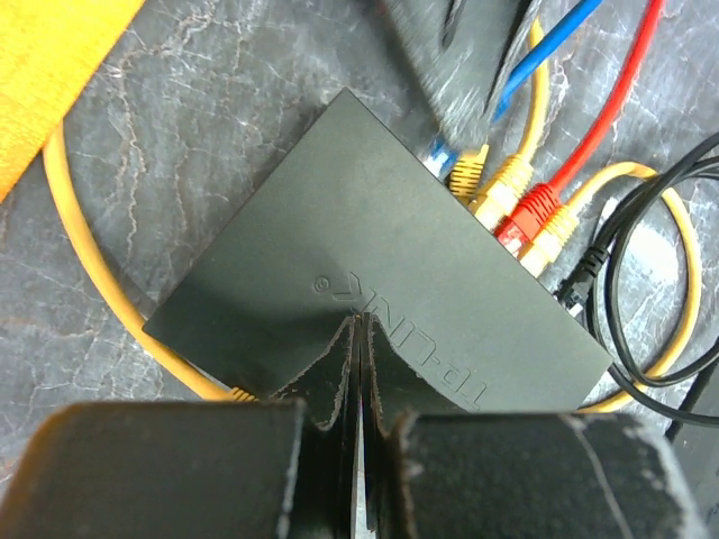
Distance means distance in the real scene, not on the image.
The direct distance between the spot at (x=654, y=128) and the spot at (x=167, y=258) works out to 0.237 metres.
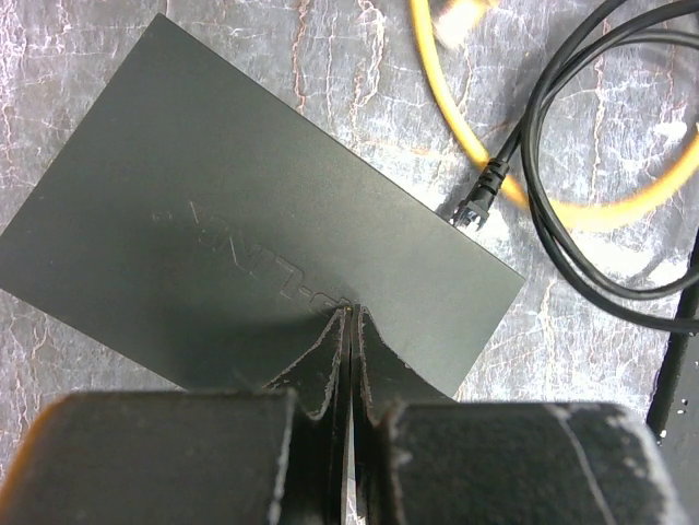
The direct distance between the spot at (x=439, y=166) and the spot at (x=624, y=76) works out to 0.101 metres.
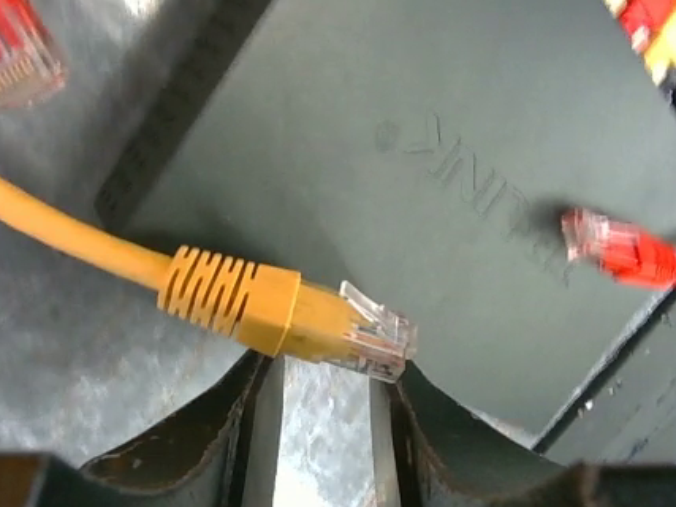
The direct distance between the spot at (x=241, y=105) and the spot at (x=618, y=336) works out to 0.152 metres.
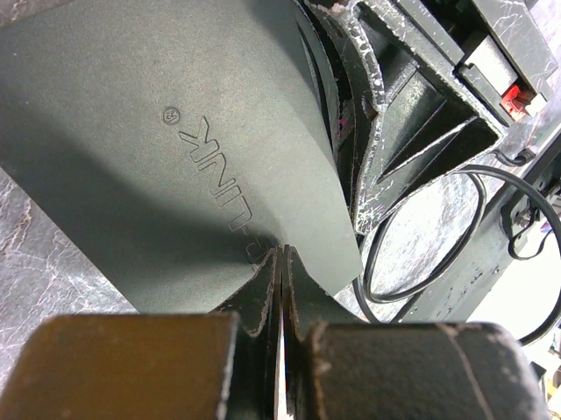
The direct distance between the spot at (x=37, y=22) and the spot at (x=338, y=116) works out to 0.107 metres.
